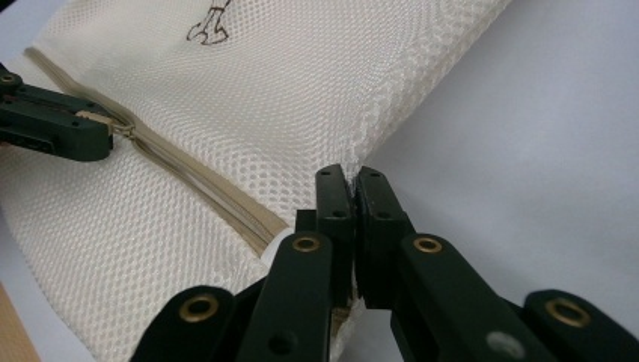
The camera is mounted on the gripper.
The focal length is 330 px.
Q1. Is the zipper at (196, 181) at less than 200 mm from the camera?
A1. Yes.

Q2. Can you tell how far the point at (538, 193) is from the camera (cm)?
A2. 12.8 cm.

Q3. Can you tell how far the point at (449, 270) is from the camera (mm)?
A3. 61 mm.

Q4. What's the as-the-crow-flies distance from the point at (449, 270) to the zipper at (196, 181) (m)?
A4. 0.123 m.

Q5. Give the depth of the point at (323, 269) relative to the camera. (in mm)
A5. 63 mm.

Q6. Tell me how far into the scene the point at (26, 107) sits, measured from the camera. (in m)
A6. 0.152 m.

